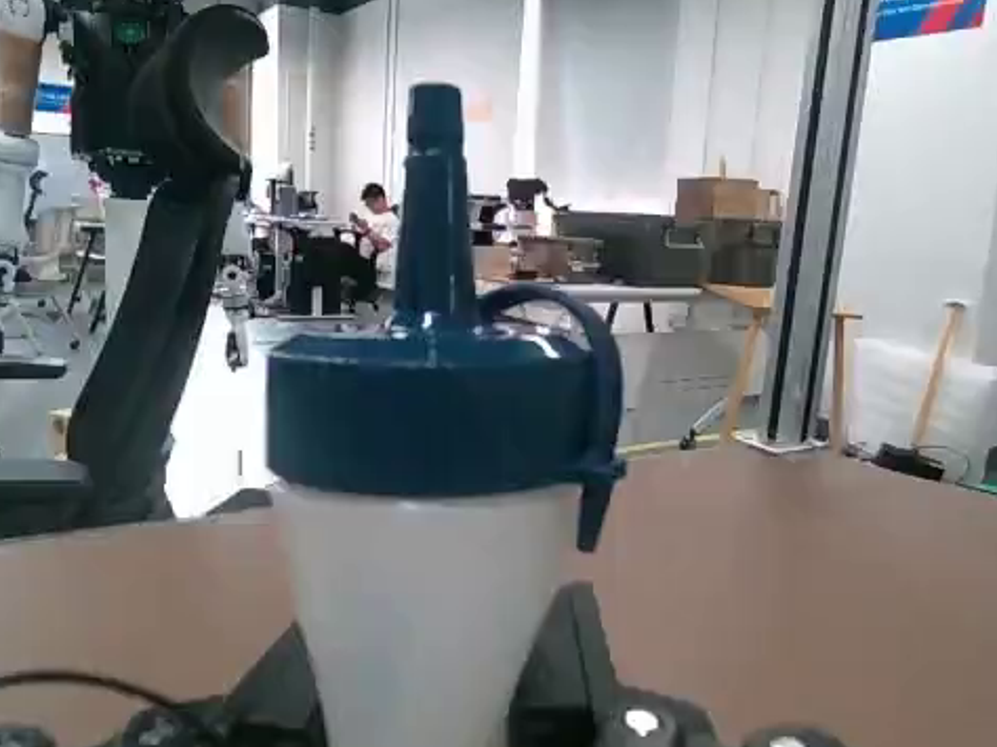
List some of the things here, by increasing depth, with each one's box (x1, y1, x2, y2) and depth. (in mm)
white desk: [551, 282, 703, 305]; 2345 mm
cardboard box: [473, 244, 513, 282]; 2423 mm
cardboard box: [520, 236, 570, 280]; 2506 mm
wooden stool: [705, 284, 862, 452]; 2529 mm
cardboard box: [675, 177, 780, 221]; 3025 mm

